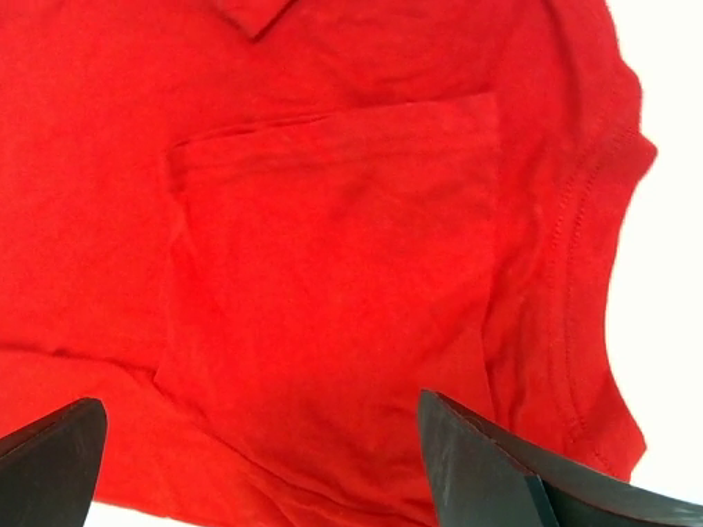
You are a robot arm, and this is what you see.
**Question:** On which side, left or right, of the fingers is the red t-shirt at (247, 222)? Format: JSON
**Answer:** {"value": "left"}

**Question:** how much further forward from the jaw tips to the red t-shirt
Give it in m. Format: JSON
**Answer:** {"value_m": 0.14}

